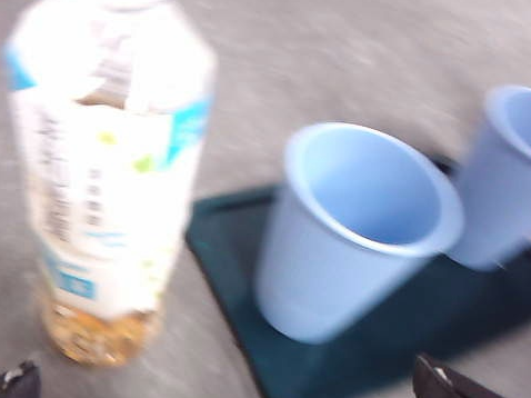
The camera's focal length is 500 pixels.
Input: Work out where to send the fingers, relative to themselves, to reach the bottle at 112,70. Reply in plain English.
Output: Go 1.4 inches to the left, 2.7 inches up and 2.1 inches forward.
